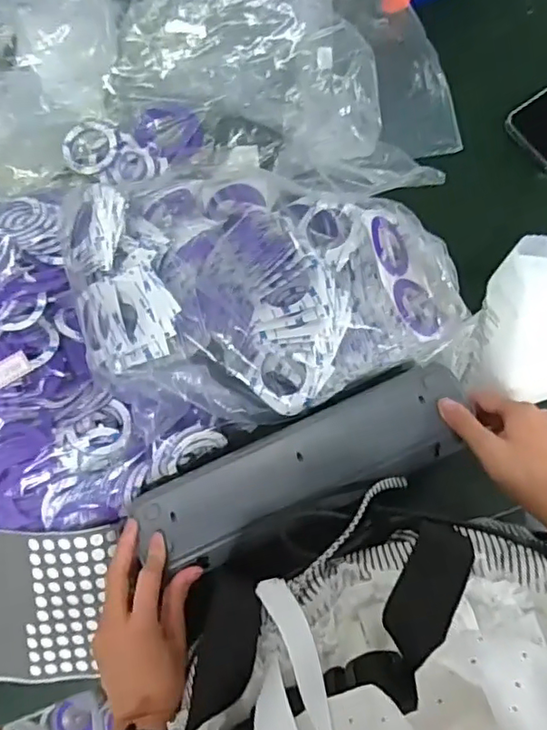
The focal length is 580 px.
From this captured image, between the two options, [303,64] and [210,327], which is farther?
[303,64]

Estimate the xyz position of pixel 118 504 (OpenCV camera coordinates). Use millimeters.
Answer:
(-139, 125, 516)

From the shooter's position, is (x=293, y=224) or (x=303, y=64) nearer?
(x=293, y=224)

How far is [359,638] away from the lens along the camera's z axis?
319 mm

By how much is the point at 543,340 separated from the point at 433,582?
0.30 metres

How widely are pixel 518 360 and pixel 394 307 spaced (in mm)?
121

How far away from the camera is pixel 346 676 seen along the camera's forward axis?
299 millimetres

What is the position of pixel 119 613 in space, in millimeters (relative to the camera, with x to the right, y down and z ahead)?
(-116, 187, 434)

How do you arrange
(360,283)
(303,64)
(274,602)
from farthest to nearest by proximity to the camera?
(303,64)
(360,283)
(274,602)

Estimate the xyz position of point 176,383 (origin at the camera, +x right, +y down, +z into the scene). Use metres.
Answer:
(-0.084, 0.016, 0.498)

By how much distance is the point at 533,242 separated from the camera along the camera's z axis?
0.54m

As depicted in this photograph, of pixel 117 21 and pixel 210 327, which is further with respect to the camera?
pixel 117 21

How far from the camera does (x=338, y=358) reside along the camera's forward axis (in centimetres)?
52.3

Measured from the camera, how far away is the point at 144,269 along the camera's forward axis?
483 millimetres

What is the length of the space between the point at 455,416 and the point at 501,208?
0.28m

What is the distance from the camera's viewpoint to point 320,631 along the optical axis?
32.5 cm

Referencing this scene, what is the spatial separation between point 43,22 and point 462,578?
67.7 centimetres

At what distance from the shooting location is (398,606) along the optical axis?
0.30 meters

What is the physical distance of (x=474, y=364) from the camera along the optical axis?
1.823 feet

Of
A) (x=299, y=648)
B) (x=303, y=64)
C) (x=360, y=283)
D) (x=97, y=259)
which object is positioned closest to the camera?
(x=299, y=648)

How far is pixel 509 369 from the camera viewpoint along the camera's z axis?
1.729 feet

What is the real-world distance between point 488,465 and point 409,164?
296 millimetres

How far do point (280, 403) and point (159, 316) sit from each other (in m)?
0.13
